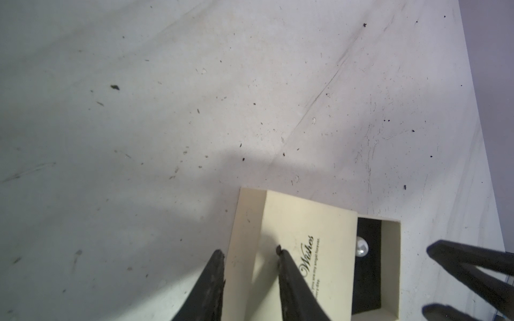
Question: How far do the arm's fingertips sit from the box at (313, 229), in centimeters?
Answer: approximately 4.0 cm

